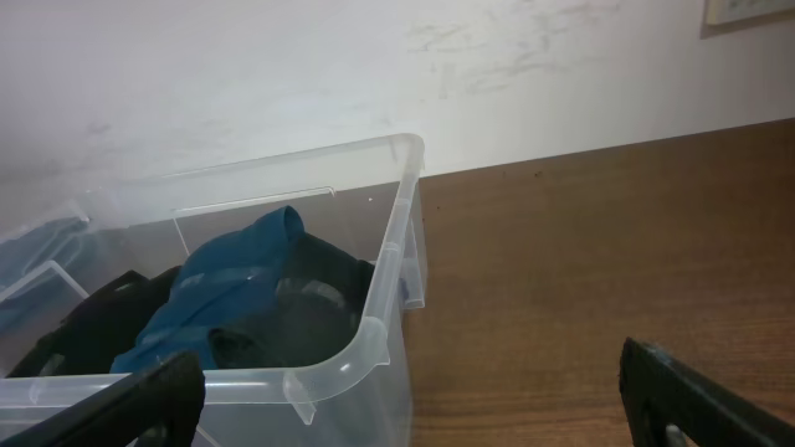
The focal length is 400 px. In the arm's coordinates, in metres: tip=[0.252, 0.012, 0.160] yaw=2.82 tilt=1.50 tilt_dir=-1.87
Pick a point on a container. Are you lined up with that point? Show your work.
Container: pixel (307, 395)
Spot straight below the gripper: below the image
Error right in the image ≈ -0.042 m
Error up in the image ≈ 0.032 m
Image right, in the arm's axes = (cos(yaw), sin(yaw)) = (cos(2.82), sin(2.82)) = (-0.949, 0.316)
Image up, in the arm's axes = (-sin(yaw), cos(yaw)) = (-0.316, -0.949)
Move = error right × image right + error up × image up = -0.042 × (-0.949, 0.316) + 0.032 × (-0.316, -0.949) = (0.030, -0.044) m
Target = tip + move = (0.252, 0.012) + (0.030, -0.044) = (0.282, -0.032) m
Distance to move = √(0.030² + (-0.044)²) = 0.053 m
Lined up (within 0.02 m)? 0.053 ≥ 0.02, so no
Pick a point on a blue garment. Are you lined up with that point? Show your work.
Blue garment: pixel (230, 273)
Spot straight below the gripper: below the image
Error right in the image ≈ -0.164 m
Error up in the image ≈ 0.210 m
Image right, in the arm's axes = (cos(yaw), sin(yaw)) = (cos(2.82), sin(2.82)) = (-0.949, 0.316)
Image up, in the arm's axes = (-sin(yaw), cos(yaw)) = (-0.316, -0.949)
Move = error right × image right + error up × image up = -0.164 × (-0.949, 0.316) + 0.210 × (-0.316, -0.949) = (0.089, -0.251) m
Target = tip + move = (0.252, 0.012) + (0.089, -0.251) = (0.341, -0.239) m
Distance to move = √(0.089² + (-0.251)²) = 0.266 m
Lined up (within 0.02 m)? 0.266 ≥ 0.02, so no
